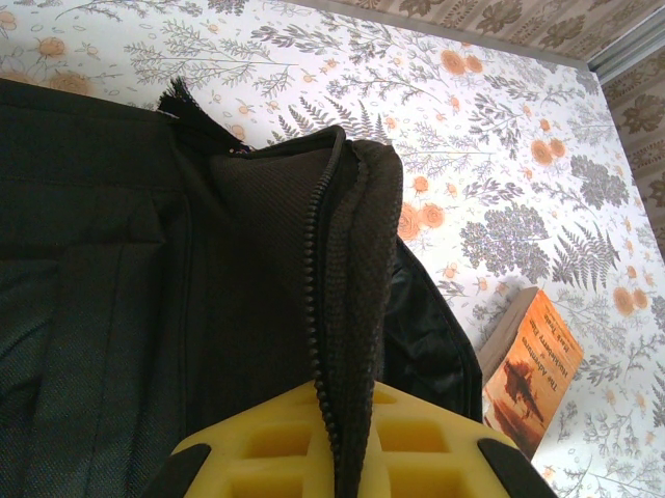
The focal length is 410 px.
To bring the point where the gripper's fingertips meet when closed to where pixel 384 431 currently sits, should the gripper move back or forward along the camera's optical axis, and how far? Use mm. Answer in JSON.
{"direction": "back", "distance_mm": 19}

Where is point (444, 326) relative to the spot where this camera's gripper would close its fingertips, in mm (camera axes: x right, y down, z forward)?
(73, 19, 185)

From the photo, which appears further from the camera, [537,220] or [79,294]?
[537,220]

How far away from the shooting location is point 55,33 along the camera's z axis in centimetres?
34.6

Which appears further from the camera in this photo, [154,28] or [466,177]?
[466,177]

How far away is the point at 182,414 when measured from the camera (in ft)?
0.774

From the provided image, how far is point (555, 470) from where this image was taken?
1.419 ft

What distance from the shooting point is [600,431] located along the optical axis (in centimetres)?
47.6

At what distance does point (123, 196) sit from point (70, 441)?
157 mm

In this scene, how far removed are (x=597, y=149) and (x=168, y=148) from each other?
0.649 meters

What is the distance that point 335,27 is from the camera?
1.584ft

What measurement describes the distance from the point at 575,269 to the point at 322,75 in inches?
16.21

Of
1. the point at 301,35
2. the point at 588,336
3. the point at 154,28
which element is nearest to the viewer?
the point at 154,28

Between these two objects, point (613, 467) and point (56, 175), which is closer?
point (56, 175)

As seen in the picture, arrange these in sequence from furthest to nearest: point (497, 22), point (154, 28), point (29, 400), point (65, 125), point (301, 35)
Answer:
point (497, 22)
point (301, 35)
point (154, 28)
point (65, 125)
point (29, 400)

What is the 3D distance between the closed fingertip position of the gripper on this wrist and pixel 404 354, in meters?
0.202

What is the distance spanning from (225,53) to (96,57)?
119mm

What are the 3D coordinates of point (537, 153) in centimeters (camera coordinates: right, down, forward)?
(28.9, -13.9, 57.6)

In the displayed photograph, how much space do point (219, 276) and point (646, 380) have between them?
1.906ft

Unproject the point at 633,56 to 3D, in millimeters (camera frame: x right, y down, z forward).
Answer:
(518, -337, 698)

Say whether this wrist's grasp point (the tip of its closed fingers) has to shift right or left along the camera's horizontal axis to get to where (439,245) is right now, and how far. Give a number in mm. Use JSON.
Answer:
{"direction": "right", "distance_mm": 113}

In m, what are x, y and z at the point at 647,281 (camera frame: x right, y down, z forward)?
(0.467, 0.048, 0.600)

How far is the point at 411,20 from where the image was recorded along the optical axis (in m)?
0.565

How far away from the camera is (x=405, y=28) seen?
0.555 metres

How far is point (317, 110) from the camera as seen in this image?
43.7 centimetres

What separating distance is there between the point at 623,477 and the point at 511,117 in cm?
47.6

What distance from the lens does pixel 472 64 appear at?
571 millimetres
